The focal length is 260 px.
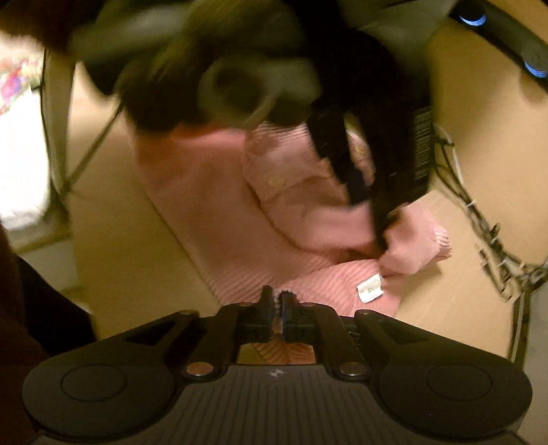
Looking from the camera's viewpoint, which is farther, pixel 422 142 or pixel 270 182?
pixel 270 182

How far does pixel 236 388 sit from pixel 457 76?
55.1cm

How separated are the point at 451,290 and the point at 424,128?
0.785 feet

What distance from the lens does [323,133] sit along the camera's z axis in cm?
16.6

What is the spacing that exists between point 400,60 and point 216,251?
0.166m

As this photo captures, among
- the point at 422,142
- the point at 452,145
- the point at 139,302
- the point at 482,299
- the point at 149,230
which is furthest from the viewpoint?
the point at 452,145

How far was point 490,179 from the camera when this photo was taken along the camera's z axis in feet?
1.168

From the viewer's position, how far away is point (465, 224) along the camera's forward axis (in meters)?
0.358

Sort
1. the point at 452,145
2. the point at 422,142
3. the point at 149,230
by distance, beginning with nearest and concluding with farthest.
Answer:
the point at 422,142 < the point at 149,230 < the point at 452,145

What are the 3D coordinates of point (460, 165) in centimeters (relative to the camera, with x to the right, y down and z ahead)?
(35.2, -11.1, 39.3)

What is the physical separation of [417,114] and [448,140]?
409 millimetres

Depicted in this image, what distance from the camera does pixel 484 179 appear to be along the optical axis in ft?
1.199

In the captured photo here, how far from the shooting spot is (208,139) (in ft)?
0.827

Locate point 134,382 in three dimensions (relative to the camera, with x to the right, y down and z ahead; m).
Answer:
(-0.032, 0.036, 0.044)

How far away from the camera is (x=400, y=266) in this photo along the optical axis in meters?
0.194

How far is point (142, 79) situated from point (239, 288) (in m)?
0.142

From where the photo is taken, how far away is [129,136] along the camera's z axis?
0.226 meters

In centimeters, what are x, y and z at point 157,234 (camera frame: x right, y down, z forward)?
(-8.5, 0.8, 17.8)

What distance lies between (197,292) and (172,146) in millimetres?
146

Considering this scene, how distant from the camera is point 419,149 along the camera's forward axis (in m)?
0.105

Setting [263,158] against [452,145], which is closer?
[263,158]

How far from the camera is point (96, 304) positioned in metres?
0.132

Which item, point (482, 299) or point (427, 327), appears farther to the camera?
point (482, 299)
